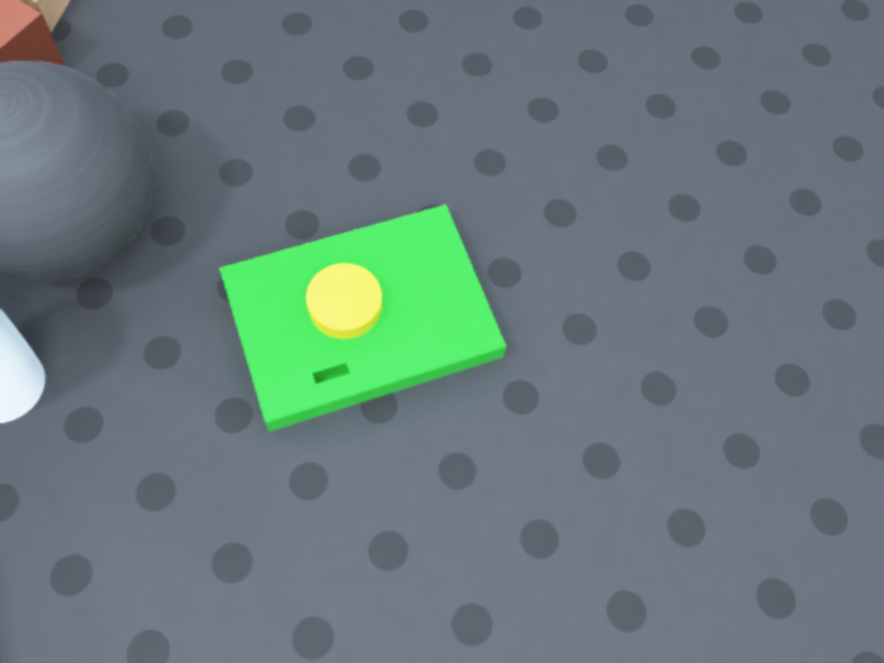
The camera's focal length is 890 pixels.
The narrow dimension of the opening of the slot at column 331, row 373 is 0.4cm.
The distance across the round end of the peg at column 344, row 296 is 2.5cm.
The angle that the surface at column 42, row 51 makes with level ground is 90°.
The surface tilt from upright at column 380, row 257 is 90°.
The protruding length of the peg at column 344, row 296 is 0.7cm.
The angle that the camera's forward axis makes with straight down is 25°.
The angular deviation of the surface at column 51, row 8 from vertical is 0°.
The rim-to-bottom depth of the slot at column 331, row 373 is 0.7cm.
